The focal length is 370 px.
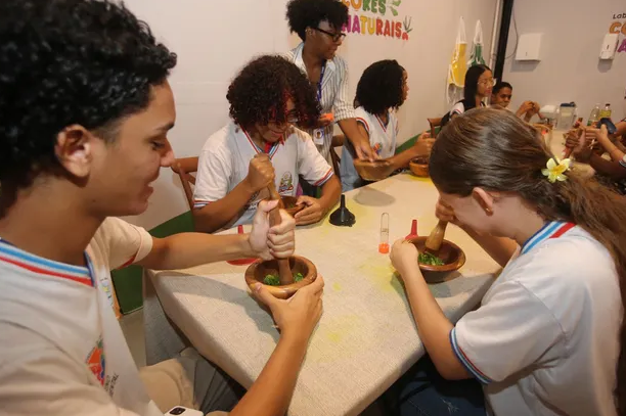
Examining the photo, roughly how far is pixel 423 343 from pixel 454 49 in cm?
426

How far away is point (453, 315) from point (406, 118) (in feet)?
10.7

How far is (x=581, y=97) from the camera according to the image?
447cm

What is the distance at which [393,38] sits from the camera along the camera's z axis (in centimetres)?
350

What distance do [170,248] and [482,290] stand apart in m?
1.02

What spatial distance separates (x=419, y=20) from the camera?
374cm

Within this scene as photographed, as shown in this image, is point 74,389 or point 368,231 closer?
point 74,389

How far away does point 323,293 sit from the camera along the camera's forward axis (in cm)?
115

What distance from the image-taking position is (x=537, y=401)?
2.90 feet

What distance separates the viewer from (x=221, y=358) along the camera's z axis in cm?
97

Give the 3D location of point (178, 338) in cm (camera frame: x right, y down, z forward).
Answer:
(-50, 48, 139)

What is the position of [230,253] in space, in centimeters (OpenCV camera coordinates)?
(-27, 15, 125)

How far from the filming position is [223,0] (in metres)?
2.32

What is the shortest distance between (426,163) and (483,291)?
1.19m

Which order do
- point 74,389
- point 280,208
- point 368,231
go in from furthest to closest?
1. point 368,231
2. point 280,208
3. point 74,389

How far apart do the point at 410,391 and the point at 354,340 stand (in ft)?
1.16

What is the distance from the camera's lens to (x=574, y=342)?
2.58 feet

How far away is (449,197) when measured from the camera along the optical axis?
1013 millimetres

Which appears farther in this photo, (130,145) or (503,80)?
(503,80)

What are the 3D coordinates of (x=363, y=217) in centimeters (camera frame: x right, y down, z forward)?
(23, 4, 171)

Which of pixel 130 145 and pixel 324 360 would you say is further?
pixel 324 360

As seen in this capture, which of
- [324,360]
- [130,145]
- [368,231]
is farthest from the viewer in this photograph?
[368,231]

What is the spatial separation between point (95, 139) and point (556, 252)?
952 millimetres
